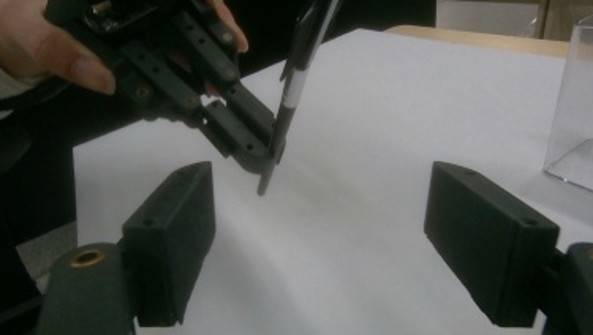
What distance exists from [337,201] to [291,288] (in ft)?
0.261

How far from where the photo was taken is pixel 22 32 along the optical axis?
0.163 meters

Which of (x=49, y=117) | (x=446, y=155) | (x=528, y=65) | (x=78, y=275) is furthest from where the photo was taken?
(x=49, y=117)

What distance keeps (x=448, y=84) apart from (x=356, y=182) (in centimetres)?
18.2

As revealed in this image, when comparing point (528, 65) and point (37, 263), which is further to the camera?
point (37, 263)

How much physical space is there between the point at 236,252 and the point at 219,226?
0.034 metres

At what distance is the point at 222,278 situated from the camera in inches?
9.02

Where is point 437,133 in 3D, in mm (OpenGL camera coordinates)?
(125, 30, -306)

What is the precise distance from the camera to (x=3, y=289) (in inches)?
14.48

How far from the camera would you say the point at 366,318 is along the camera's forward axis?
0.187 m

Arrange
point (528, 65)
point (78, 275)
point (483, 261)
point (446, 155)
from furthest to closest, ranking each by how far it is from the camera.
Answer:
point (528, 65)
point (446, 155)
point (483, 261)
point (78, 275)

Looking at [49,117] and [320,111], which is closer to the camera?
[320,111]

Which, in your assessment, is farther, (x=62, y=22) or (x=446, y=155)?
(x=446, y=155)

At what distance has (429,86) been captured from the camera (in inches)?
15.03

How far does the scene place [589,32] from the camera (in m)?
0.181

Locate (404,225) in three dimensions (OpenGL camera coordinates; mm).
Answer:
(72, -39, -232)

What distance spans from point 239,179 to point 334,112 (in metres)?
0.133

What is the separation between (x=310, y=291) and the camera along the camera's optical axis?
0.208 m

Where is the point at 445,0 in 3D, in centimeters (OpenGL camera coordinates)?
(79.0, 88.8, -181.7)

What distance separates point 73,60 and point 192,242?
12.6cm

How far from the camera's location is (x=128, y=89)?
0.160 m

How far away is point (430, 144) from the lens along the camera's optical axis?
29.6 cm

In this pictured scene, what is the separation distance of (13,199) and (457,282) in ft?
4.420
